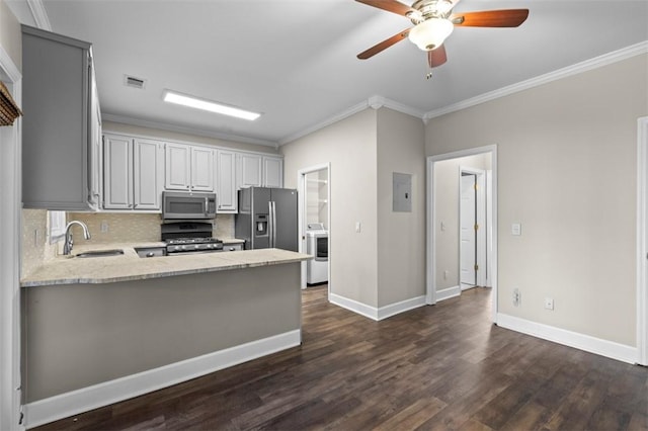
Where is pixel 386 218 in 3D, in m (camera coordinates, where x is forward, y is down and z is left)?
(3.65, 0.03, -0.78)

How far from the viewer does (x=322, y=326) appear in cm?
333

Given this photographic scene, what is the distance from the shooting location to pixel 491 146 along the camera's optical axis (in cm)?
339

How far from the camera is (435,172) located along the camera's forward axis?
4.19m

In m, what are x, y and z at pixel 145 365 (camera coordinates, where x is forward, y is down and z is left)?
(2.10, 1.08, 1.29)

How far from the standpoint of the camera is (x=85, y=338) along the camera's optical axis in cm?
193

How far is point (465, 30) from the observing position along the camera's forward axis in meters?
2.22

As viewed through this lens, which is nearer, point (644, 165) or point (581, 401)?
point (581, 401)

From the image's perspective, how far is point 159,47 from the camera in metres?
2.46

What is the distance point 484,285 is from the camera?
5113 millimetres

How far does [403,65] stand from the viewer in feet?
8.97

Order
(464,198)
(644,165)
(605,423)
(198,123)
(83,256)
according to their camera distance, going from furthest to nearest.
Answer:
1. (464,198)
2. (198,123)
3. (83,256)
4. (644,165)
5. (605,423)

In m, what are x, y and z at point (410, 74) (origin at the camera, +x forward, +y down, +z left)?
(2.92, -1.41, -0.86)

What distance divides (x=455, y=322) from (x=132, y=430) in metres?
3.17

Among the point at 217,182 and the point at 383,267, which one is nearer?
the point at 383,267

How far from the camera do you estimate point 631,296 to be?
2.49 meters

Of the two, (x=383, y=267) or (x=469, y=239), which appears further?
(x=469, y=239)

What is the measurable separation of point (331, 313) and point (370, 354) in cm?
117

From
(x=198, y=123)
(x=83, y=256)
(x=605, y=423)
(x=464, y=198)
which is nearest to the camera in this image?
(x=605, y=423)

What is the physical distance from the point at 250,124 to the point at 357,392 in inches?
153

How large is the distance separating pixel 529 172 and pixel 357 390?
9.08 feet

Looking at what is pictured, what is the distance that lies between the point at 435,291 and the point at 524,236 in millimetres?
1467

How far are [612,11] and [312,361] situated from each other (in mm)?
3437
